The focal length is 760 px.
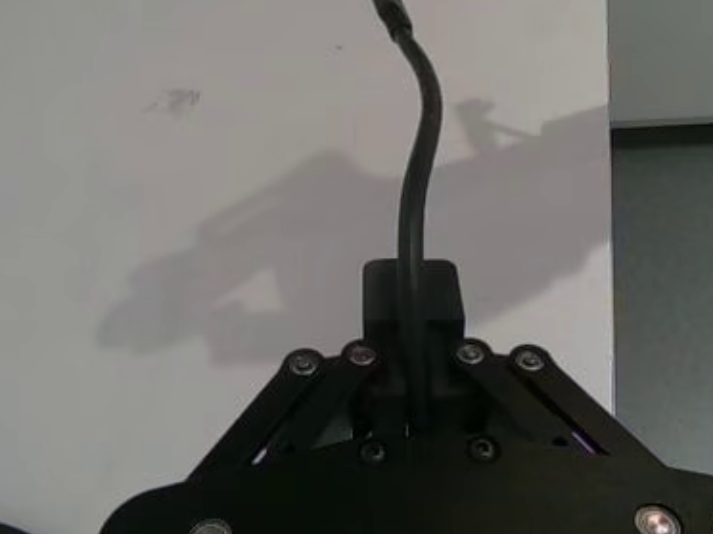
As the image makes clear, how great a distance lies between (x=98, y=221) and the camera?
1.120 feet

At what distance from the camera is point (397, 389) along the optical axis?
145 mm

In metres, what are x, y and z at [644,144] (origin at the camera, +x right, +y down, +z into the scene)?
(0.506, -0.215, 1.298)

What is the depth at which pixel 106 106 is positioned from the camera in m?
0.38

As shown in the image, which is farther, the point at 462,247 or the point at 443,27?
the point at 443,27

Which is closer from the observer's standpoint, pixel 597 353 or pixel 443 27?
pixel 597 353

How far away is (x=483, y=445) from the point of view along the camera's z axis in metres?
0.12

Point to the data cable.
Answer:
(428,133)

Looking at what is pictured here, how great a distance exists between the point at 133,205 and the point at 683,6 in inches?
38.89

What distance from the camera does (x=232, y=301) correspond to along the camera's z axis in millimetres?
305

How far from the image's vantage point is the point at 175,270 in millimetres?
319

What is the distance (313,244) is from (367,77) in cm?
9.3

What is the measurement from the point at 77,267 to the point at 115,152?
0.207 ft

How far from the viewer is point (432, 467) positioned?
114 millimetres

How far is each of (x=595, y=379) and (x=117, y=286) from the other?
19.5 cm

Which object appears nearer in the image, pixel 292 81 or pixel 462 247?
pixel 462 247

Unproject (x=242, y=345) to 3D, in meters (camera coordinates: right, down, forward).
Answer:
(-0.044, 0.030, 0.294)

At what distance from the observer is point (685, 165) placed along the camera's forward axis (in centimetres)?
126.1
